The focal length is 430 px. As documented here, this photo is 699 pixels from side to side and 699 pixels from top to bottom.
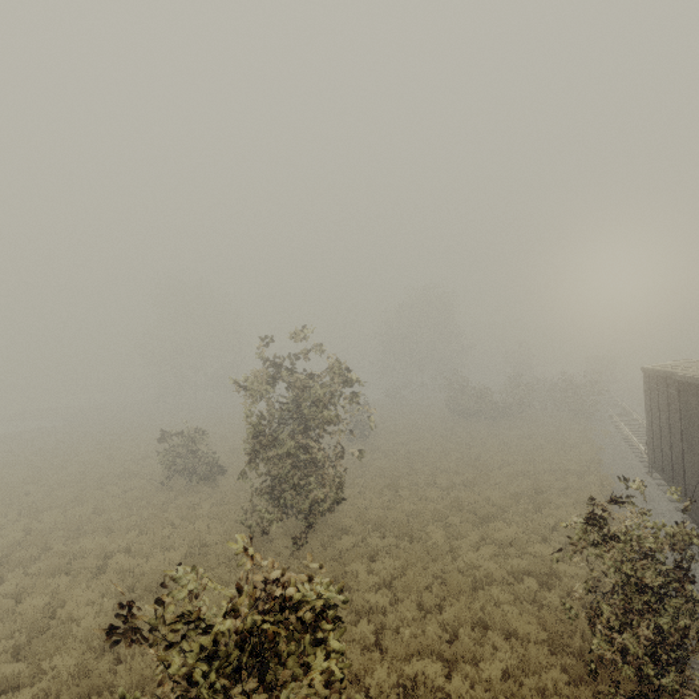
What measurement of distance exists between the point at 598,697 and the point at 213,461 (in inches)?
667

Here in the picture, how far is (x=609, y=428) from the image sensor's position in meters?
31.0

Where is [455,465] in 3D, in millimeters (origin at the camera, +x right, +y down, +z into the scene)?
(5421, 6048, 22298)

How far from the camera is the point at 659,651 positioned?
6931mm

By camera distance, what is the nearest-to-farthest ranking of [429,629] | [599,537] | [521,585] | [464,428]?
[599,537] < [429,629] < [521,585] < [464,428]

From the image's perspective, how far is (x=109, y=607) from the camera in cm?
1031

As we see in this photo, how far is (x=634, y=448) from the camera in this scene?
24.0 m

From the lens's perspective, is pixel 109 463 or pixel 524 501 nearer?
pixel 524 501

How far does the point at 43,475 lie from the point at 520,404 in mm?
34953

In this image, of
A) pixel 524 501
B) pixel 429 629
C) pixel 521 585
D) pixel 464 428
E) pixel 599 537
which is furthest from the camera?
pixel 464 428

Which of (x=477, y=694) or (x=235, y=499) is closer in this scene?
(x=477, y=694)

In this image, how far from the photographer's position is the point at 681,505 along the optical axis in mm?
15249

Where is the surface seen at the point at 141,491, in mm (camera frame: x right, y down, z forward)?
(-9308, 6344, 18783)

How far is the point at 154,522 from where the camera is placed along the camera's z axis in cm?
1526

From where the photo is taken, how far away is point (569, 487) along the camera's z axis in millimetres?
18547

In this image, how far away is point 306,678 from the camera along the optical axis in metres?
4.65

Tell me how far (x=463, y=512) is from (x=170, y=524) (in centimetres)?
1078

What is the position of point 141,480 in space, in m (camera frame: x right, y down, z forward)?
(-10.04, 6.33, 20.24)

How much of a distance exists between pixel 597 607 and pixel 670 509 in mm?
10199

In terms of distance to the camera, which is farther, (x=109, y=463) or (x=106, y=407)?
(x=106, y=407)

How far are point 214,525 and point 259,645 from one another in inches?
411
